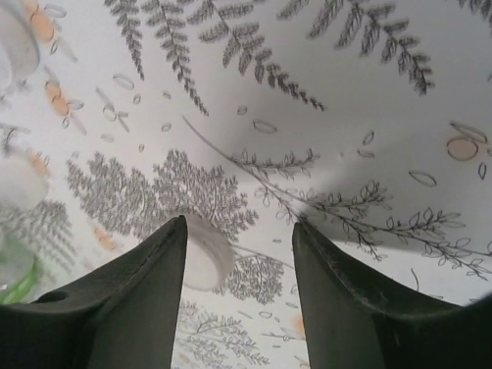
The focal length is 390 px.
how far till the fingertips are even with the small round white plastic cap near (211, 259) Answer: 1.1 centimeters
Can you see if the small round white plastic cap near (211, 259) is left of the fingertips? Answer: yes
